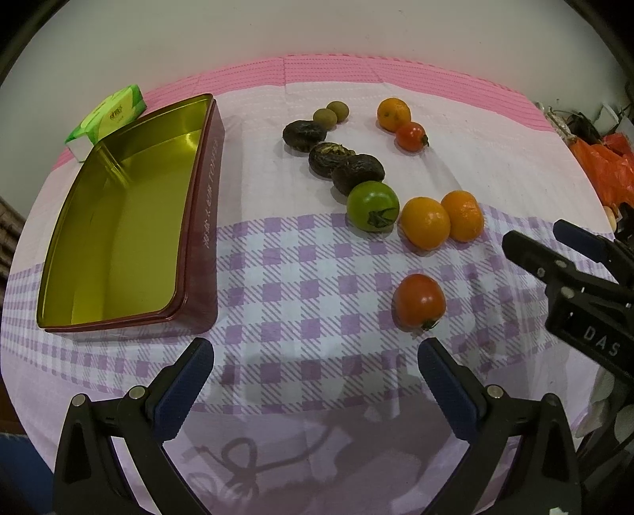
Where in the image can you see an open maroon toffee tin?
(202, 222)

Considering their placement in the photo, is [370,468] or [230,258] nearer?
[370,468]

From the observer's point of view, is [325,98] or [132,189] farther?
[325,98]

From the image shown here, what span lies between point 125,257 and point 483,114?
528 millimetres

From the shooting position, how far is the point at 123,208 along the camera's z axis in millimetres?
196

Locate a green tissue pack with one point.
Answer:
(109, 113)

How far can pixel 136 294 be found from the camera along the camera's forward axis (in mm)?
161

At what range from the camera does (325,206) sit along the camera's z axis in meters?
0.188

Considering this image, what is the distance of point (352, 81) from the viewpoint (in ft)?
0.929

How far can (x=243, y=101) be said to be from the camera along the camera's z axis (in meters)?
0.262

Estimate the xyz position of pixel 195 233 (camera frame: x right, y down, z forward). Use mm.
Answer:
(-72, -21, 133)

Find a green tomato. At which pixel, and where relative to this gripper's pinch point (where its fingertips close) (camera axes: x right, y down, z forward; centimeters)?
(373, 205), offset (3.8, -7.6, 2.4)

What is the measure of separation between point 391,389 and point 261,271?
4.59 inches

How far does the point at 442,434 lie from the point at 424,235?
0.139 metres

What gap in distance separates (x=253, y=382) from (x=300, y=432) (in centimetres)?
4.3

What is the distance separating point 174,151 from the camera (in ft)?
0.732

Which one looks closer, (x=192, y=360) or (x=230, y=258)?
(x=192, y=360)

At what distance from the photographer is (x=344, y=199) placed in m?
0.191

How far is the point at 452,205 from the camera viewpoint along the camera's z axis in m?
0.157

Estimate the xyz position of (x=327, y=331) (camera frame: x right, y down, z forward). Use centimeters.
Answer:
(0.7, 3.9, 15.0)
